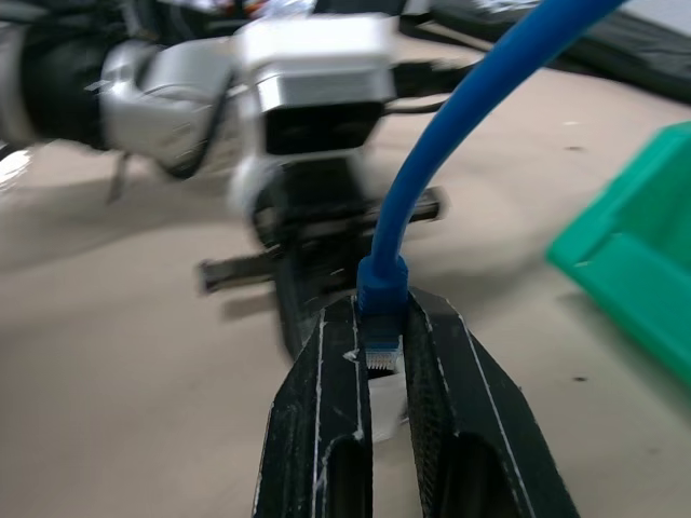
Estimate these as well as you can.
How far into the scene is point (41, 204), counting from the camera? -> 9.7 inches
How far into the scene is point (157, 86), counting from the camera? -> 8.2 inches
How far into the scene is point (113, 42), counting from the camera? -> 8.5 inches
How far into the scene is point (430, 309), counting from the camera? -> 3.1 inches
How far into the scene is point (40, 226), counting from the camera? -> 9.1 inches
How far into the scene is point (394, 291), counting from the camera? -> 3.3 inches
